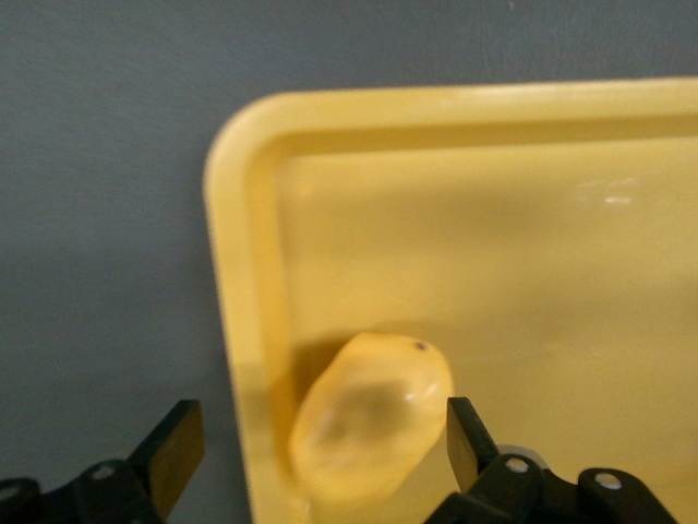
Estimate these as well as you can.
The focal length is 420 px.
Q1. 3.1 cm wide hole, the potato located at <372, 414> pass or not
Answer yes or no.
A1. No

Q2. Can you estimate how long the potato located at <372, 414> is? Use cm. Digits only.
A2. 8.9

